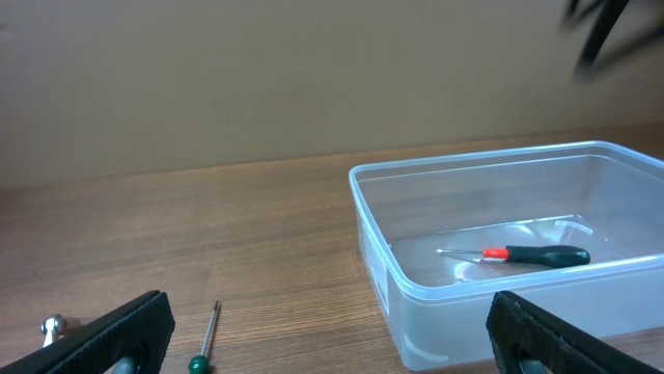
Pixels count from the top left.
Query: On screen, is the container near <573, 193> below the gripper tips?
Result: No.
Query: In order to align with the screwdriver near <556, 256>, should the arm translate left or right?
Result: Right.
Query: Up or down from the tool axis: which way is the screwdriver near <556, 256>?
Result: Down.
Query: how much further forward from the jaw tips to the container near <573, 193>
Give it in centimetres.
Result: 28.1 centimetres.
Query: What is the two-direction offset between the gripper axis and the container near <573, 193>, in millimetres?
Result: 284 millimetres to the right, 107 millimetres down.
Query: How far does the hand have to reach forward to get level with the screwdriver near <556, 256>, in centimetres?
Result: 20.4 centimetres.
